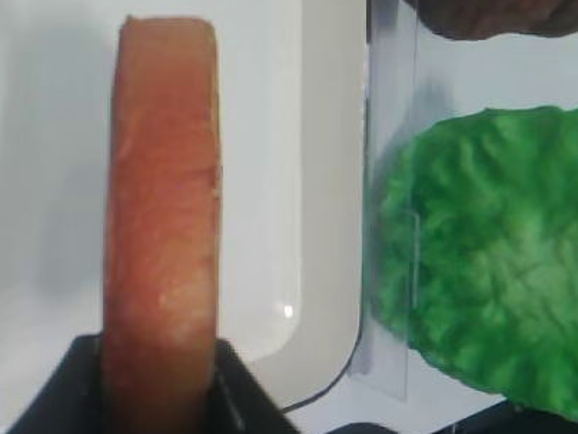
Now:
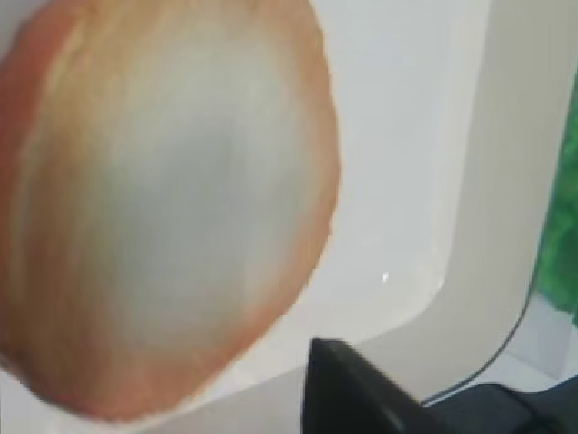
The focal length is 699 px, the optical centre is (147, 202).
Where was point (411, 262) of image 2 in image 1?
[268, 297]
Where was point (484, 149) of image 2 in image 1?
[312, 202]
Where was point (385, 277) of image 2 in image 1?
[246, 308]
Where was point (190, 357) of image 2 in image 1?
moved
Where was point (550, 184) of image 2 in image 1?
[358, 224]
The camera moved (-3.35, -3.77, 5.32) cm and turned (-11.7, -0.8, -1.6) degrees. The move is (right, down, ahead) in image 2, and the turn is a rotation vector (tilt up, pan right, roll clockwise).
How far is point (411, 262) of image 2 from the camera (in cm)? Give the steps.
Match in image 1: (268, 297)
Lens distortion: small
With the camera's turn undone = (268, 297) rotated by (11.7, 0.8, 1.6) degrees = (276, 157)
Disparity in x = 276 − 411 = -135 px
Pixels from centre = 276 − 147 = 129 px
Depth = (focal length × move right − pixels from centre × move ahead) / disparity = (699 × (-3.35) − 129 × 5.32) / (-135) = (-2341.65 − 686.28) / (-135) = -3027.93 / (-135) = 22.4 cm
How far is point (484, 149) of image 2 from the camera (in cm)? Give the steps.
Match in image 1: (312, 202)
Lens distortion: small
With the camera's turn undone = (312, 202) rotated by (11.7, 0.8, 1.6) degrees = (328, 62)
Disparity in x = 328 − 484 = -156 px
Pixels from centre = 328 − 147 = 181 px
Depth = (focal length × move right − pixels from centre × move ahead) / disparity = (699 × (-3.35) − 181 × 5.32) / (-156) = (-2341.65 − 962.92) / (-156) = -3304.57 / (-156) = 21.2 cm
